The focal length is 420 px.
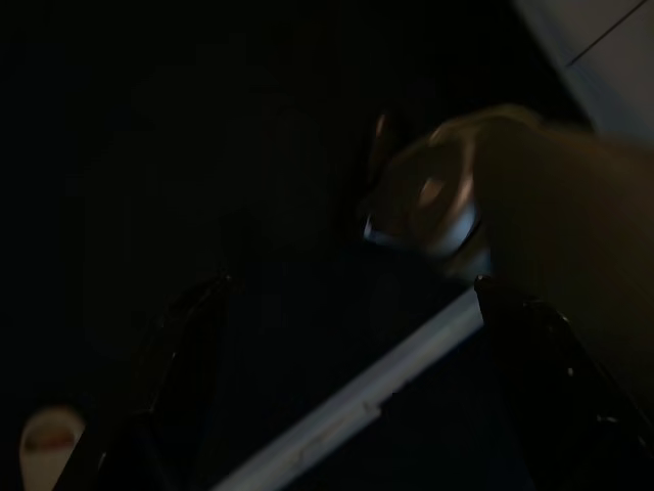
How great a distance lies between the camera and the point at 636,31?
0.567 meters

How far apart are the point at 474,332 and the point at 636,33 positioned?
48.1 centimetres

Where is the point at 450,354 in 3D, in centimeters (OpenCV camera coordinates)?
(19.8, 18.1, 68.6)

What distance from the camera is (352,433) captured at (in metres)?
0.707

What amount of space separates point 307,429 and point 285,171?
434mm

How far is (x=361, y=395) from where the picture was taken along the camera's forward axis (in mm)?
696

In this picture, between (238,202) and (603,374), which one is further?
(238,202)

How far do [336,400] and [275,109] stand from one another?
46.8 centimetres

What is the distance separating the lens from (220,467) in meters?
0.709

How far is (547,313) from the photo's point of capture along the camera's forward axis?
0.081 meters

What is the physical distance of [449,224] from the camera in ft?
0.813

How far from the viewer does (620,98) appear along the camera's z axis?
59.1 cm

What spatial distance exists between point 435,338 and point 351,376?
0.498 feet

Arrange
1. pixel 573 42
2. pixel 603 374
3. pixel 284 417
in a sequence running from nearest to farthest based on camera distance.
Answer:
pixel 603 374, pixel 573 42, pixel 284 417

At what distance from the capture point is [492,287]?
0.099 metres

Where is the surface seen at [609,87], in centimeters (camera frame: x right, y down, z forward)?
(39.4, -22.1, 58.5)

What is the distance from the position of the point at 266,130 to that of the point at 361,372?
405 millimetres

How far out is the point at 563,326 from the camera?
3.00 inches

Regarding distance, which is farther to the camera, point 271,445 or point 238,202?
point 271,445

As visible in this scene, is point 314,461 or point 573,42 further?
point 314,461

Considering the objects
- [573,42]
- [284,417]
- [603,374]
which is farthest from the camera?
[284,417]

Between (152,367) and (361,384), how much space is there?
0.658m

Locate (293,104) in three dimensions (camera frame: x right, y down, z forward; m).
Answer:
(-0.048, -0.185, 0.555)
